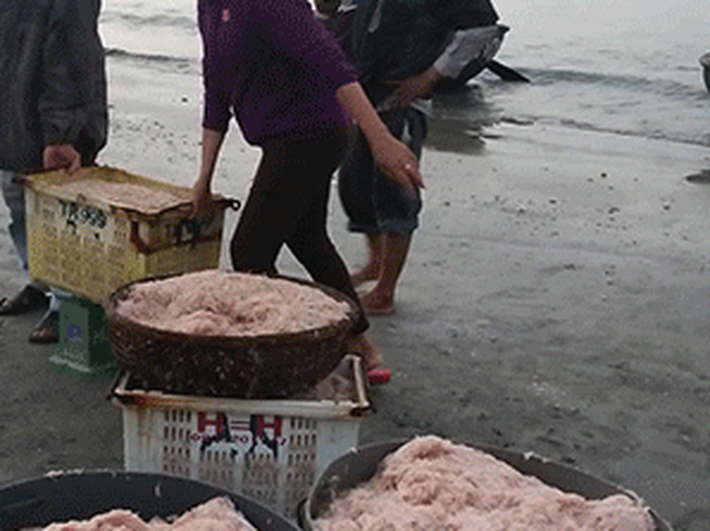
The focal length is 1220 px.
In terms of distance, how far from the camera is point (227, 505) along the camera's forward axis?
2.99 meters

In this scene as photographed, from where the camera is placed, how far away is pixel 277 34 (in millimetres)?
4648

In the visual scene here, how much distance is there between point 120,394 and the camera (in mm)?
3758

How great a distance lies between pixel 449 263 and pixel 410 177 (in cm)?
371

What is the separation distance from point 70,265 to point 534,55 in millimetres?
20425

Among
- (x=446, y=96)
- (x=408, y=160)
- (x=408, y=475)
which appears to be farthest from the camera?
(x=446, y=96)

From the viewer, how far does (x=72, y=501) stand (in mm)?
3033

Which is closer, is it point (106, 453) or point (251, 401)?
point (251, 401)

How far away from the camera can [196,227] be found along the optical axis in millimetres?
5346

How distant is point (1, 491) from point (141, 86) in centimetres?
1396

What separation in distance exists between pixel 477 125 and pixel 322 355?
11.4 m

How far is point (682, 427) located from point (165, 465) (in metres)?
2.74

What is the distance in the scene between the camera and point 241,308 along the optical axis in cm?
417

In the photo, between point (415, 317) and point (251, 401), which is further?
point (415, 317)

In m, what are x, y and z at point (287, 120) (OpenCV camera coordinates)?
(-0.28, -0.59, 4.96)

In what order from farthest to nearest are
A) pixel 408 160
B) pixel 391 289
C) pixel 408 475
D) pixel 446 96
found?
pixel 446 96
pixel 391 289
pixel 408 160
pixel 408 475

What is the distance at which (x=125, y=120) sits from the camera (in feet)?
43.5

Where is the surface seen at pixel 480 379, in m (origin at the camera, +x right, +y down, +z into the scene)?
(0.61, 0.56, 6.03)

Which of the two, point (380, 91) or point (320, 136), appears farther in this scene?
point (380, 91)

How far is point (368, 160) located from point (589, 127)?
9.95 metres

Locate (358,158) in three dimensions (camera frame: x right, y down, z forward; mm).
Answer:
(14, -594, 6804)

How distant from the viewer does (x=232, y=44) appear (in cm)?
483

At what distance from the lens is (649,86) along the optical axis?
21.3m
